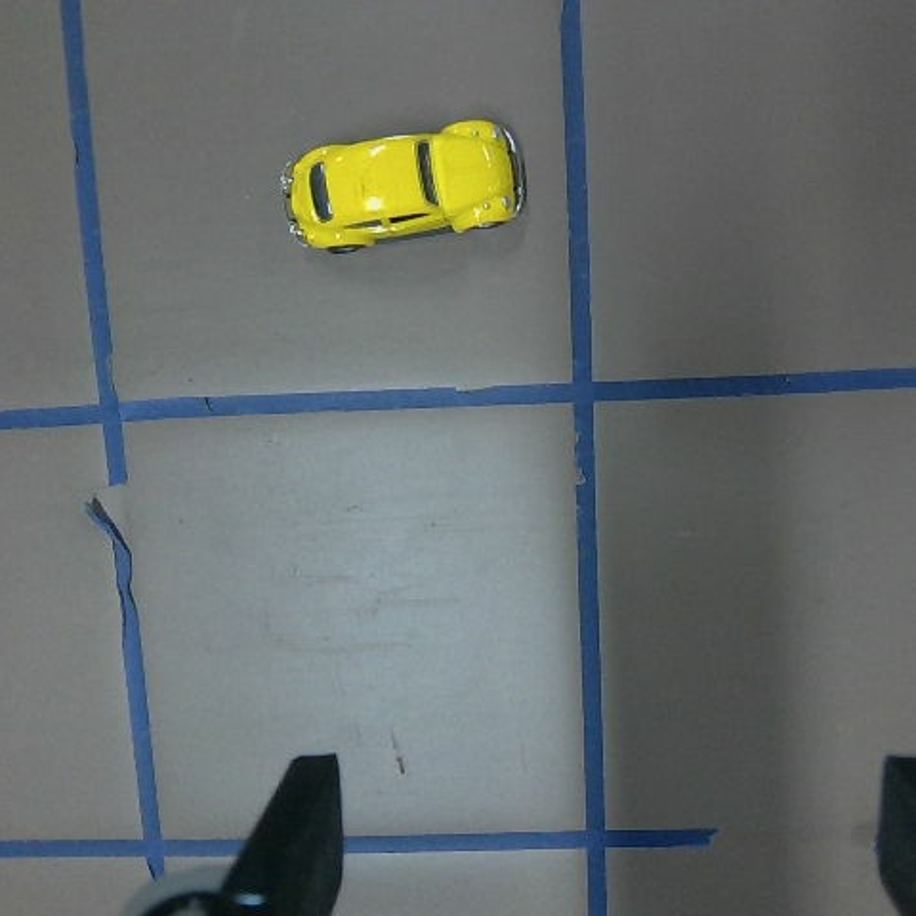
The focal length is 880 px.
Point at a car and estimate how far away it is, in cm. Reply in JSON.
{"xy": [457, 180], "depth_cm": 40.1}
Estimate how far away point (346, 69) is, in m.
0.42
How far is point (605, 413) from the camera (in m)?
0.44
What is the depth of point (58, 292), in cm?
43.7
